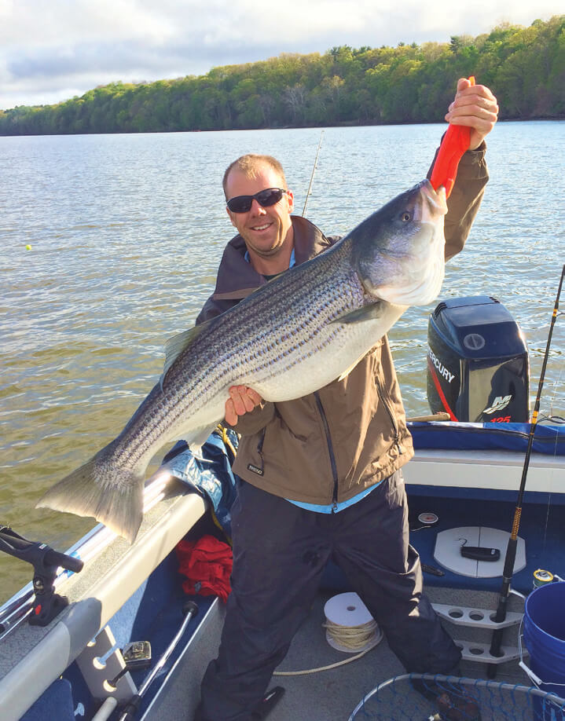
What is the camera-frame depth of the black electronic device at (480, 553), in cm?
370.3
